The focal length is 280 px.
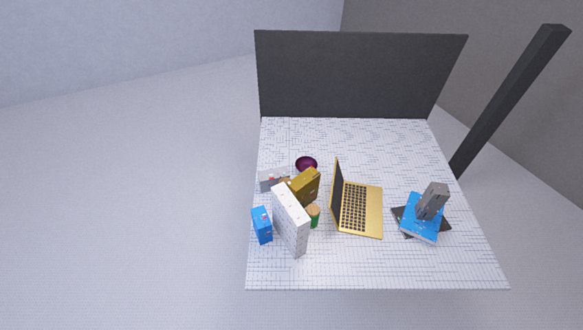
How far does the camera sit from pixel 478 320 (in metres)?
1.781

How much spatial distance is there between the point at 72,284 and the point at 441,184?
92.16 inches

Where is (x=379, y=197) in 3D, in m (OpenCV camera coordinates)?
(0.441, 0.164, 1.387)

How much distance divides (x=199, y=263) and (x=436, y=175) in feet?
5.451

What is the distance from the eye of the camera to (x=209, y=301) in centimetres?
181.7

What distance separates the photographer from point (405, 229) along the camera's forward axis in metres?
1.239

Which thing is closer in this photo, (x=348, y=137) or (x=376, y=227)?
(x=376, y=227)

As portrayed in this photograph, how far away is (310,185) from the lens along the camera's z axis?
1238 millimetres

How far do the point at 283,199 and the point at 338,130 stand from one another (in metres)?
0.839

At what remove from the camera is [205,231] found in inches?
84.57

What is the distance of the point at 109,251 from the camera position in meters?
2.025

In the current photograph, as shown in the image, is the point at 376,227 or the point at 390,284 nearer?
the point at 390,284

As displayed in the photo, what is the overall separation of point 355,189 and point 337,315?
922mm

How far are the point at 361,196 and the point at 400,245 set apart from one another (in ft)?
0.927

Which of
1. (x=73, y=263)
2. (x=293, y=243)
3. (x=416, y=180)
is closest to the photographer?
(x=293, y=243)

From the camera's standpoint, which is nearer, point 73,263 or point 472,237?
point 472,237

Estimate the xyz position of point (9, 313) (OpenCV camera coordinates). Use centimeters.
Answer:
(-178.0, 93.7, 174.5)

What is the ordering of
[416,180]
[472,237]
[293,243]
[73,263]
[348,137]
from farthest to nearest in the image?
[73,263]
[348,137]
[416,180]
[472,237]
[293,243]

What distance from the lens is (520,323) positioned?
1.776 meters

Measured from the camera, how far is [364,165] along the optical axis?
1.544 meters

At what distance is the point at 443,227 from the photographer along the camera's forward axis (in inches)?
50.40

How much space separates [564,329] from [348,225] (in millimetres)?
1727

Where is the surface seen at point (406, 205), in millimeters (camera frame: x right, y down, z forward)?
(555, 194, 1331)
